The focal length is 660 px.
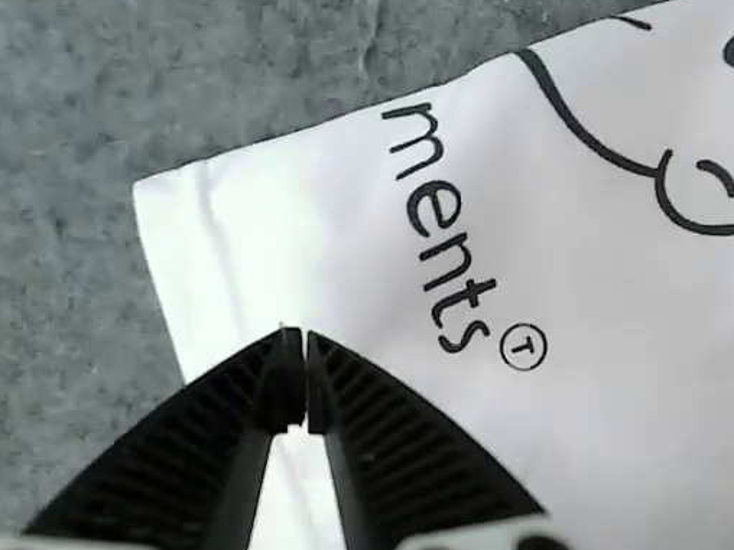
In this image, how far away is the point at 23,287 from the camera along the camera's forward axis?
0.548 feet

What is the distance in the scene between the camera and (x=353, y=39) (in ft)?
0.542

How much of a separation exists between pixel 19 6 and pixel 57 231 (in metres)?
0.061

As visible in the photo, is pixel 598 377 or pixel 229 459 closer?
pixel 229 459

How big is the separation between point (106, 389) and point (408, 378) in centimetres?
7.8

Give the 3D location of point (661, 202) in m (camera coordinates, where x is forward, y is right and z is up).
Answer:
(0.166, 0.072, 0.018)

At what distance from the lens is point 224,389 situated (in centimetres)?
11.0

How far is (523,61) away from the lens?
16.5cm

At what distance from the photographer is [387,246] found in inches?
6.56

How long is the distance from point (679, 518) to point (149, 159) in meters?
0.158

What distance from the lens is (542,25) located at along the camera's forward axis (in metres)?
0.165

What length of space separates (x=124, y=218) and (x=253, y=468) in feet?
0.290

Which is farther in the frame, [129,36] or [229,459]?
[129,36]

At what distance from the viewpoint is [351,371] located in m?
0.116

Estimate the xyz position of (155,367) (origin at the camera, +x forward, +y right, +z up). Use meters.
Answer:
(0.168, -0.054, -0.024)

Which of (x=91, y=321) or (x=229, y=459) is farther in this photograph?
(x=91, y=321)

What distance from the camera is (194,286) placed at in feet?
0.548

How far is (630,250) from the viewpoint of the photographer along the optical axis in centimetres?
16.7

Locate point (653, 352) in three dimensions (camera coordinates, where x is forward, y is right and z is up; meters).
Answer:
(0.167, 0.070, -0.019)

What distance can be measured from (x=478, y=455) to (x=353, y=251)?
0.080 metres

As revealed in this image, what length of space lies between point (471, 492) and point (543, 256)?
3.55 inches
